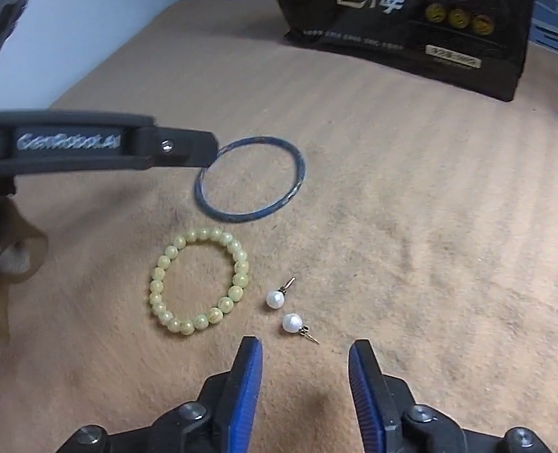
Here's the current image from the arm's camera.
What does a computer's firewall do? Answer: It monitors network traffic and blocks connections that its rules don't allow.
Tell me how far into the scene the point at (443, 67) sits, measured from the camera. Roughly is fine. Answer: 0.24 m
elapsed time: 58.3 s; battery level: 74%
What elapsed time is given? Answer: 58.3 s
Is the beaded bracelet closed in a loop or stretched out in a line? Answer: The beaded bracelet is closed in a loop.
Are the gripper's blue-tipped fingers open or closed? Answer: They are open.
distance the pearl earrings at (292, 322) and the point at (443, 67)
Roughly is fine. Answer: 0.24 m
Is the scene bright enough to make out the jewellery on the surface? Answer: Yes, the lighting is bright enough to see the jewellery clearly.
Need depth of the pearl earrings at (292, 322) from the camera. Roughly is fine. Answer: 0.15 m
